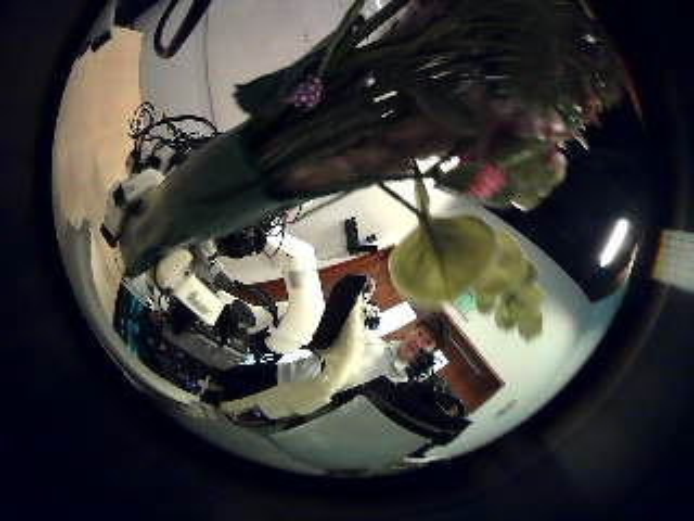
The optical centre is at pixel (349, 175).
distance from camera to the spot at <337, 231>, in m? 1.493 meters
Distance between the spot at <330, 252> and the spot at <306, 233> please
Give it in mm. 383 millimeters
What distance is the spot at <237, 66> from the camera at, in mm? 720 millimeters
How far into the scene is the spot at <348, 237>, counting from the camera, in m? 1.542 meters
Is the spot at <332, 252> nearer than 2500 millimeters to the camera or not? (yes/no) yes
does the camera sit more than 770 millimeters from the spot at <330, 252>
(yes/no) yes
